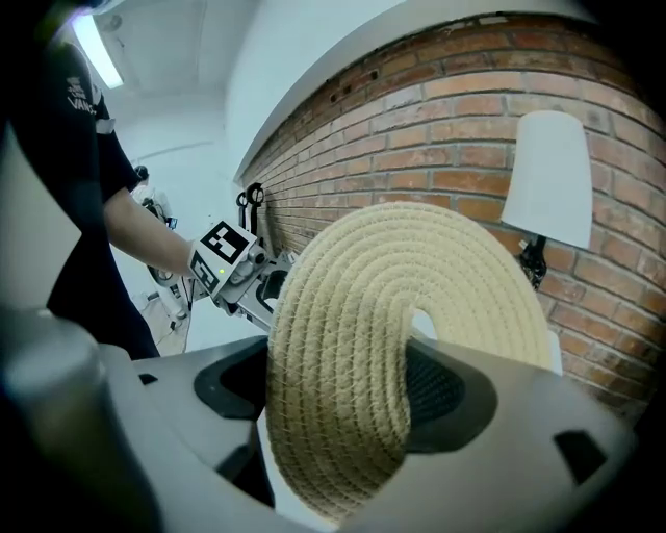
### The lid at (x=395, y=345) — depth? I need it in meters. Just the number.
0.080

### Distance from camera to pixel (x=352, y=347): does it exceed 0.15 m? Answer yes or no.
No

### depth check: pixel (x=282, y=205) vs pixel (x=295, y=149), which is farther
pixel (x=282, y=205)

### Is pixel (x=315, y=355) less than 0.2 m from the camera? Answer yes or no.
Yes

